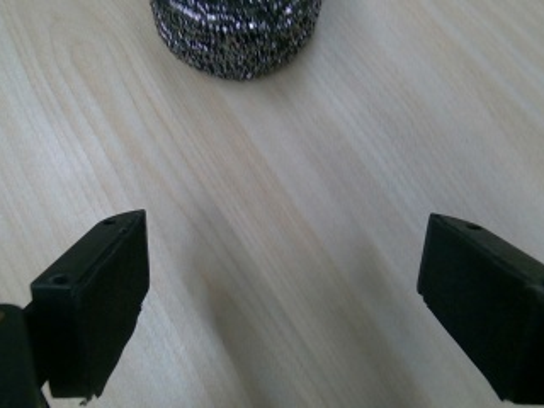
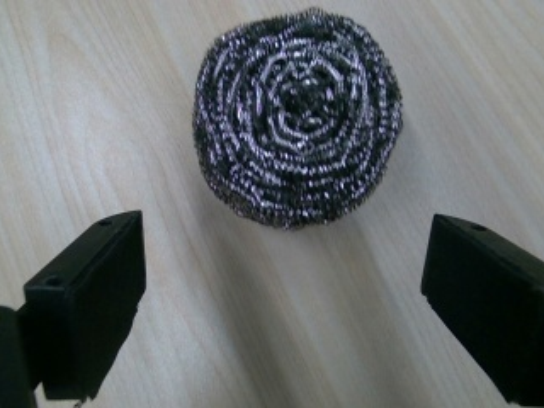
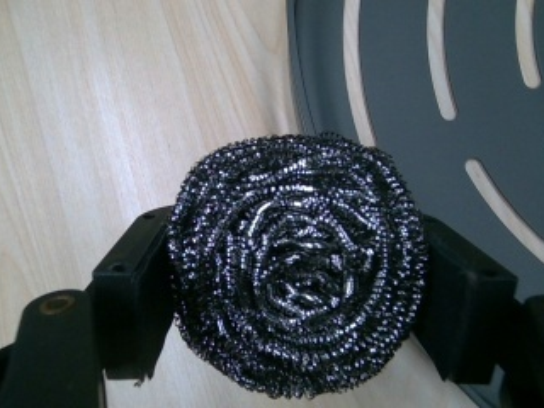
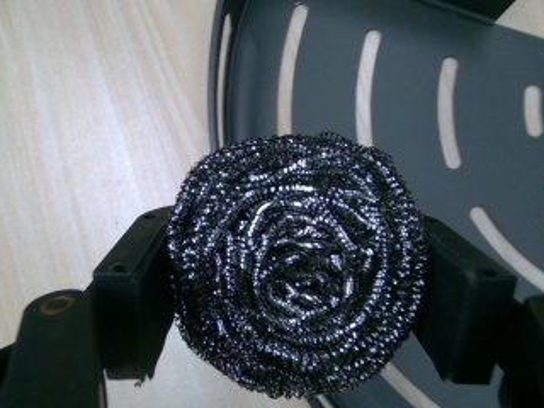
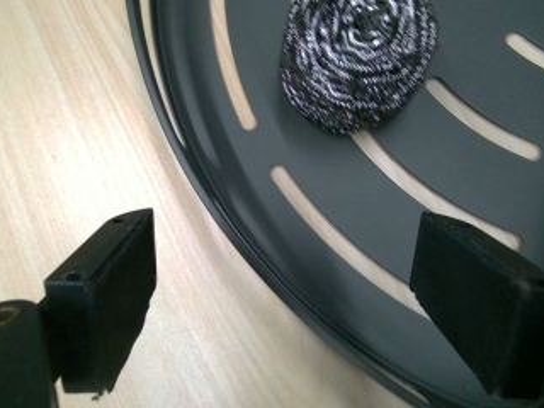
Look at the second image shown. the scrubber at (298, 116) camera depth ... 93 mm
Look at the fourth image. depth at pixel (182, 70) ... 199 mm
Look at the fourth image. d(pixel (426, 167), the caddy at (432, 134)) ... 17 mm
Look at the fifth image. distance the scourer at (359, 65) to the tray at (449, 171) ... 67 mm
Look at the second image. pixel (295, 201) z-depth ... 96 mm
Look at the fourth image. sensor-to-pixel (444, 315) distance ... 75 mm
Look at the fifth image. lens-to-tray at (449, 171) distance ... 167 mm
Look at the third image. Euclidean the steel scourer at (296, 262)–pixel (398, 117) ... 138 mm
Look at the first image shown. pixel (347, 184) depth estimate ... 129 mm
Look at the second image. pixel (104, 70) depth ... 135 mm
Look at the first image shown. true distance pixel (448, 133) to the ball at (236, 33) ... 79 mm
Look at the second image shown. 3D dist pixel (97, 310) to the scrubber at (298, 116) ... 63 mm
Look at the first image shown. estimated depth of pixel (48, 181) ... 131 mm
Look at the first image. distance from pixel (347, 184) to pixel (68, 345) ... 96 mm
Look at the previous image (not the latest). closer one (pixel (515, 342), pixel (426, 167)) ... Pixel (515, 342)
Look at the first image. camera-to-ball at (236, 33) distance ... 111 mm
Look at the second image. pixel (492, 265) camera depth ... 74 mm
